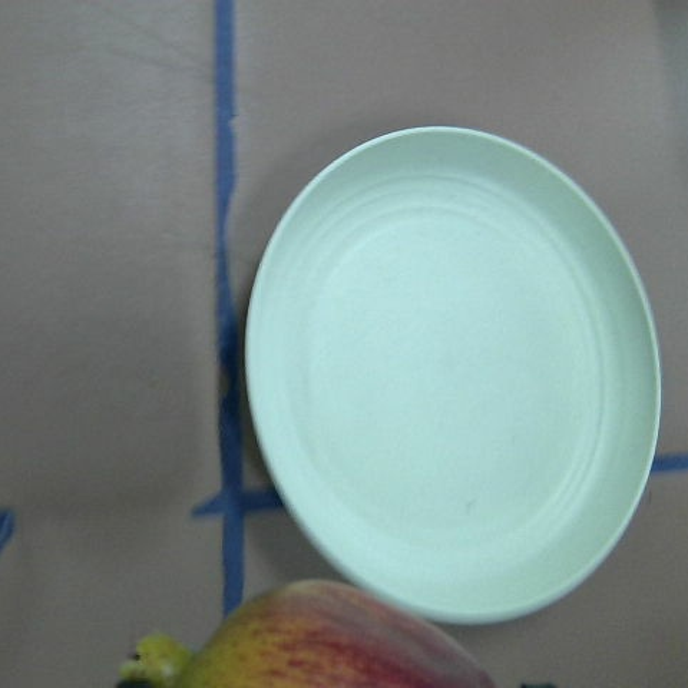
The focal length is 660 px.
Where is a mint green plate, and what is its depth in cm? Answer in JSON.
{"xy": [452, 373], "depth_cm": 33.4}
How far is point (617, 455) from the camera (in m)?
0.346
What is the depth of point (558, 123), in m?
0.388
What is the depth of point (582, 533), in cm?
33.0
